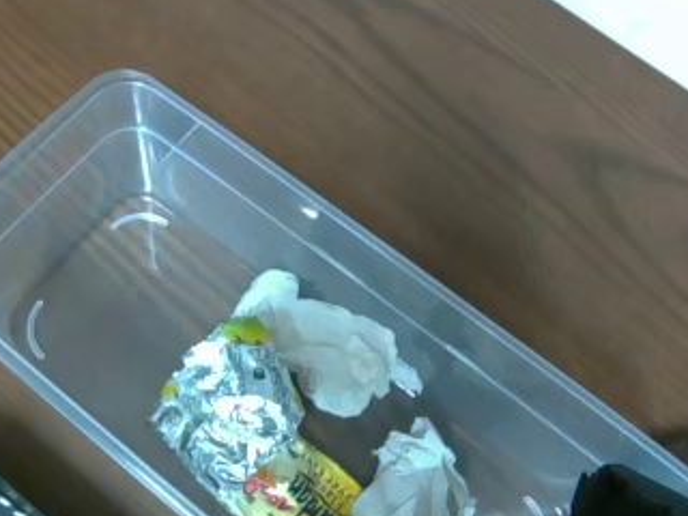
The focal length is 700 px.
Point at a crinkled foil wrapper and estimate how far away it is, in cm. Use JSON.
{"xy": [228, 416], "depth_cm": 31.5}
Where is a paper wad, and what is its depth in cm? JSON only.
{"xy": [416, 508], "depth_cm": 31.7}
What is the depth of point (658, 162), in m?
0.44
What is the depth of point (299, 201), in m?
0.30
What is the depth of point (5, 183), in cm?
28.9
